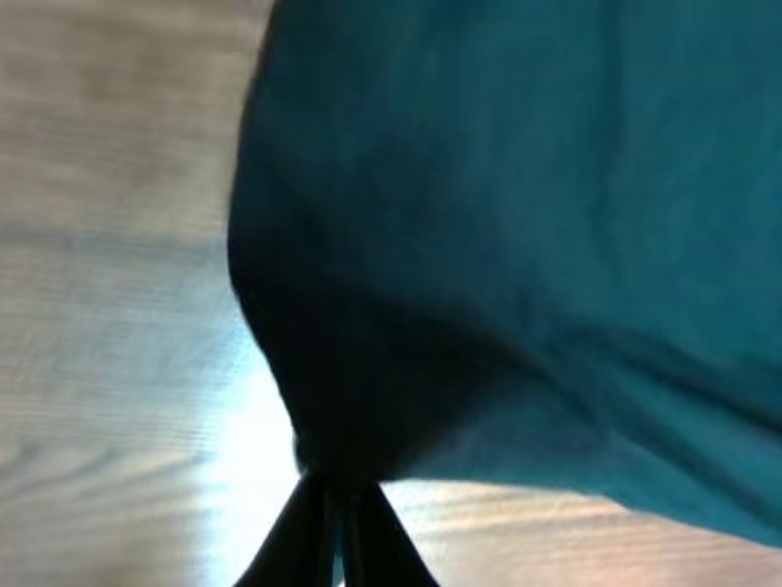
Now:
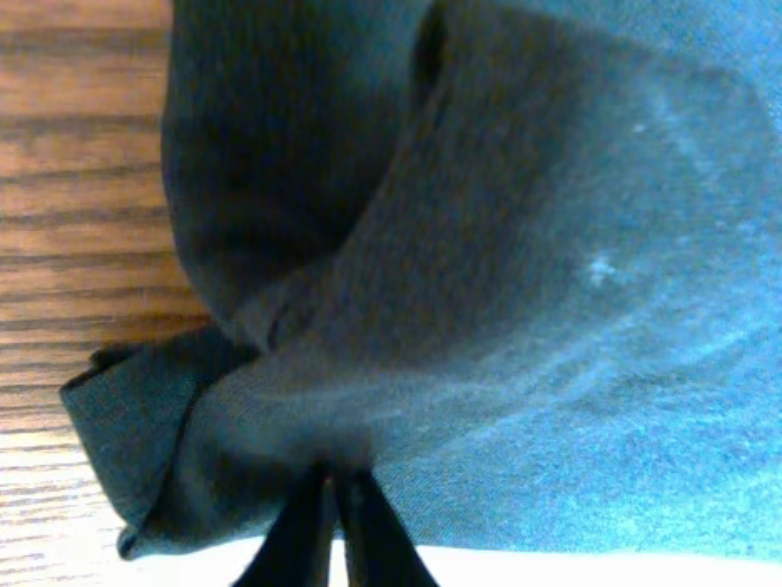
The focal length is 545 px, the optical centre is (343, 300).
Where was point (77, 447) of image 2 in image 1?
[225, 223]
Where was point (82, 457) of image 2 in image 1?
[226, 230]
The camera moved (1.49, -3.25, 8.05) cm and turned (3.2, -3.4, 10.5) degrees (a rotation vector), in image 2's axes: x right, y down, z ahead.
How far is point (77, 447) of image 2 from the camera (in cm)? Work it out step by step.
Match in image 1: (225, 223)
Lens distortion: small
Corrected for the turn = (225, 223) rotated by (-3.2, 3.4, -10.5) degrees = (250, 274)
Parallax in x = 250 - 77 = 173 px
Pixels from centre = 250 - 343 = -93 px
Depth = (focal length * move right - pixels from centre * move ahead) / parallax = (545 * 1.49 - (-93) * 8.05) / 173 = (812.05 - (-748.65)) / 173 = 1560.7 / 173 = 9.0 cm
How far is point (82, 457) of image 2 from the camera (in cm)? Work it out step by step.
Match in image 1: (226, 230)
Lens distortion: small
Corrected for the turn = (226, 230) rotated by (-3.2, 3.4, -10.5) degrees = (252, 280)
Parallax in y = 280 - 457 = -177 px
Pixels from centre = 280 - 300 = -20 px
Depth = (focal length * move down - pixels from centre * move ahead) / parallax = (545 * (-3.25) - (-20) * 8.05) / (-177) = (-1771.25 - (-161)) / (-177) = -1610.25 / (-177) = 9.1 cm
